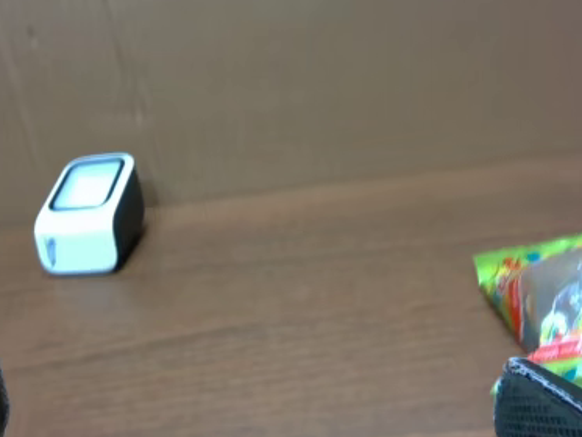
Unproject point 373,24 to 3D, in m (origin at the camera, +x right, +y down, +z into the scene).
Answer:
(0.090, -0.214, 0.556)

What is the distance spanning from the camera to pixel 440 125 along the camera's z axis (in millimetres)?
607

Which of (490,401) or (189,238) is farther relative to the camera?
(189,238)

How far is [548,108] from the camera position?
599 millimetres

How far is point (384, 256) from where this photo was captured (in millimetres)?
476

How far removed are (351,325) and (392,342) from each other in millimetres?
35

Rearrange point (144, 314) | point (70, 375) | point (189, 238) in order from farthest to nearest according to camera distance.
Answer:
point (189, 238) > point (144, 314) > point (70, 375)

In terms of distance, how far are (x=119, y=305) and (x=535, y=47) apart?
515 millimetres

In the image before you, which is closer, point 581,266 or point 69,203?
point 581,266

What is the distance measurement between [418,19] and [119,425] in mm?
488

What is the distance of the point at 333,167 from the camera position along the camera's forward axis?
2.066 feet

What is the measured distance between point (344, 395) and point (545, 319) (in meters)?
0.129

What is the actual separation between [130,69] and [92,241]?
0.215 metres

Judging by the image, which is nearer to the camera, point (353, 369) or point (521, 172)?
point (353, 369)

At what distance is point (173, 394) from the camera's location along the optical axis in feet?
1.167

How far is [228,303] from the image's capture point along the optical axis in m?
0.442

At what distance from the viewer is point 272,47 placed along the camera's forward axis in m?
0.566

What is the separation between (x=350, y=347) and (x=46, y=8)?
49.2cm

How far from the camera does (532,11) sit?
1.808 feet

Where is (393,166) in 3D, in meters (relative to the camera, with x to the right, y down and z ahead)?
(0.124, -0.064, 0.629)

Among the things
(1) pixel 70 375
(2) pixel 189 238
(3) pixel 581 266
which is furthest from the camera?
(2) pixel 189 238

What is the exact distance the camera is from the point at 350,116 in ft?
1.974

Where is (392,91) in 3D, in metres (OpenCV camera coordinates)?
(0.115, -0.147, 0.589)
